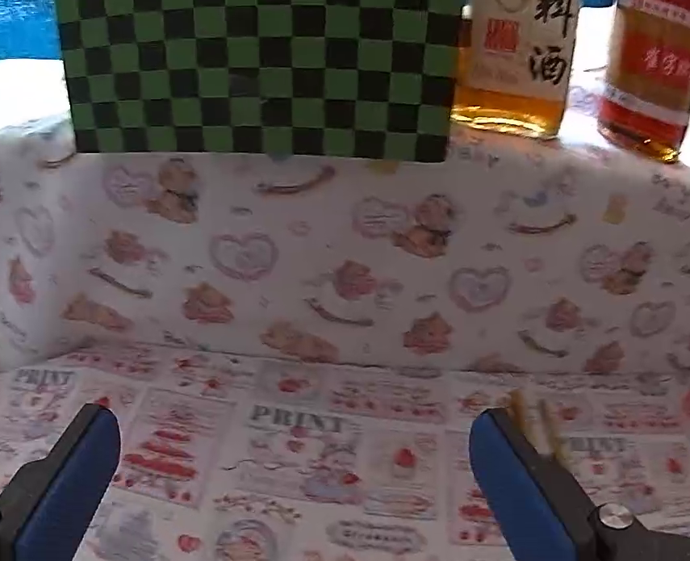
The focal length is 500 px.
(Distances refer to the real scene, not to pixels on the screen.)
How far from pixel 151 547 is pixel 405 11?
0.252 m

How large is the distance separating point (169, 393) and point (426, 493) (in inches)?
6.13

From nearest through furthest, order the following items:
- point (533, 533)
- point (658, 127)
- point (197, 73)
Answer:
point (533, 533) → point (197, 73) → point (658, 127)

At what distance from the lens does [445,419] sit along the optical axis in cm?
27.4

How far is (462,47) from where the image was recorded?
233 millimetres

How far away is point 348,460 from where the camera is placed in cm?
24.6

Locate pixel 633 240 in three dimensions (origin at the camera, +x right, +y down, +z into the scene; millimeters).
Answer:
(167, -22, 252)

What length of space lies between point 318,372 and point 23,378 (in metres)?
0.201

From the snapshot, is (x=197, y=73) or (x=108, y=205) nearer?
(x=197, y=73)

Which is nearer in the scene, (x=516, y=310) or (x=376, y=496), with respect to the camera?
(x=376, y=496)

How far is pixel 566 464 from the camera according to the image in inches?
9.72

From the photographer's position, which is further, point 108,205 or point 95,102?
point 108,205

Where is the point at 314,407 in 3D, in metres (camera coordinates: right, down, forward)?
(-0.017, 0.072, 0.275)

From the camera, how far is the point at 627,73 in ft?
0.784

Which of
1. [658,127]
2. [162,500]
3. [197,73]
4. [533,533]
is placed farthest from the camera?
[658,127]

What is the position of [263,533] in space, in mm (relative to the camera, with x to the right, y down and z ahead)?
(-35, 117, 206)

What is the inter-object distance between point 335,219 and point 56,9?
0.553ft

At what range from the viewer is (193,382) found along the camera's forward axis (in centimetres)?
28.2

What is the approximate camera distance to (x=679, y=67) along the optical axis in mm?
216

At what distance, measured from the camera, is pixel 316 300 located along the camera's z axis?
0.279m

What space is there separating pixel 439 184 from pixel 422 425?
0.132 metres

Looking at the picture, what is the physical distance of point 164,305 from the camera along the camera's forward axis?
0.923 feet

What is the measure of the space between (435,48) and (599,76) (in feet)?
0.516
